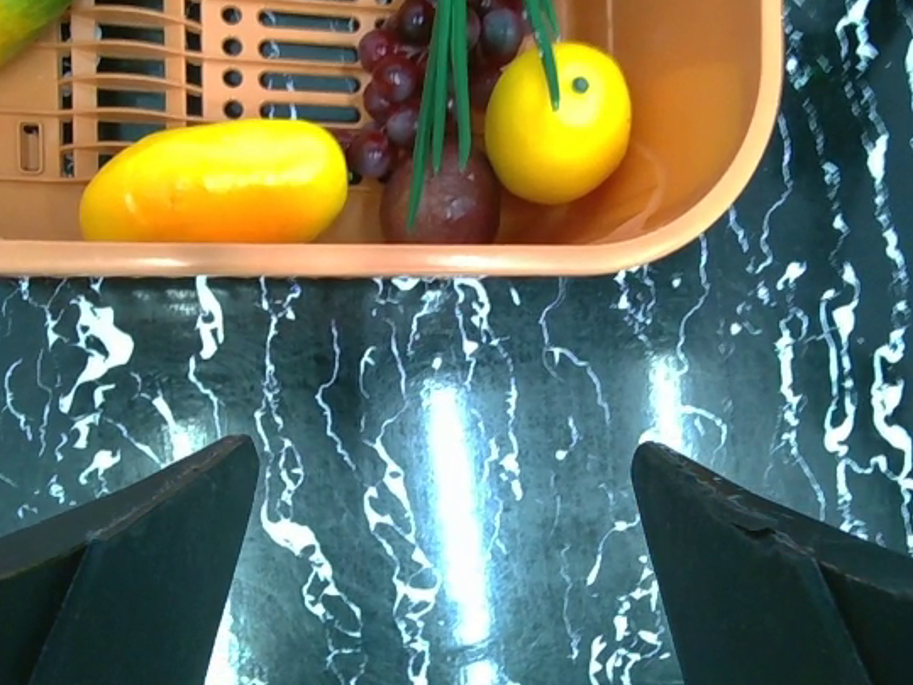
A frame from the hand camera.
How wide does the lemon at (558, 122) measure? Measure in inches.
2.4 inches wide.
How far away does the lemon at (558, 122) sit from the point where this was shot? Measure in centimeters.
Close to 26.3 centimeters.
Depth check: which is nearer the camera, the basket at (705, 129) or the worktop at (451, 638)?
Should be the basket.
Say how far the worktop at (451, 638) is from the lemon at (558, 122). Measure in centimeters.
Approximately 27.7 centimeters.
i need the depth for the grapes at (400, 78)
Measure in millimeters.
The camera is 295 millimeters from the grapes at (400, 78).
